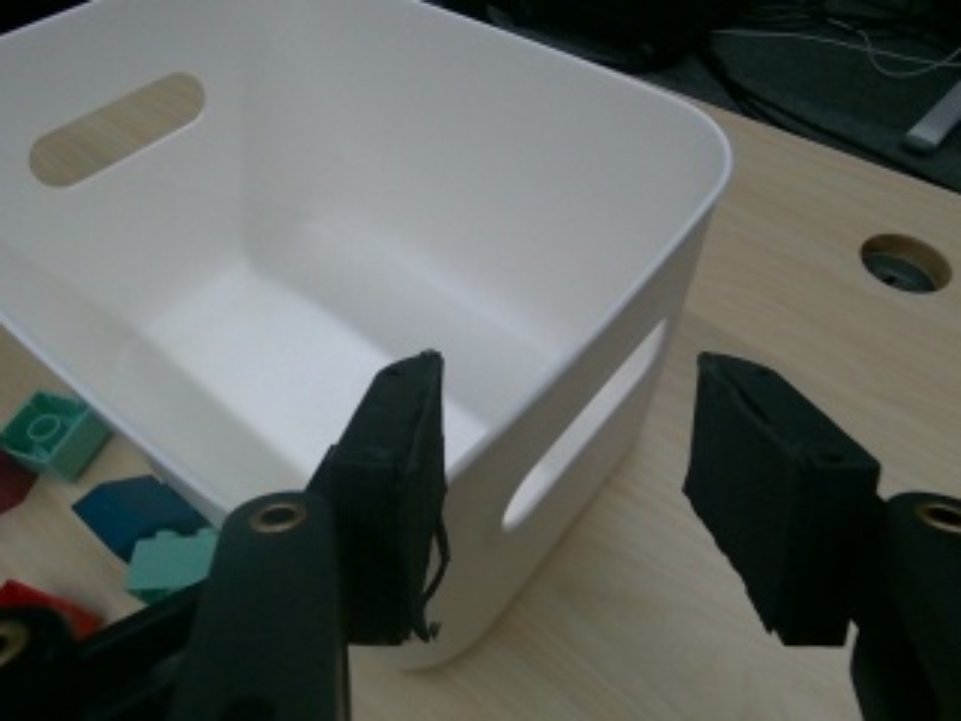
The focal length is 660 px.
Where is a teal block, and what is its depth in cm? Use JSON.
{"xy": [55, 434], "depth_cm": 28.6}
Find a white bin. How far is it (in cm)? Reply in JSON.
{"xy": [412, 187], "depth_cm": 33.3}
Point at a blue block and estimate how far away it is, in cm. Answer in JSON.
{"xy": [130, 509], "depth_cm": 25.3}
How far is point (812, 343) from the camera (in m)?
0.340
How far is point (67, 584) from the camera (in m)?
0.265
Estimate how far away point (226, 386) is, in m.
0.325
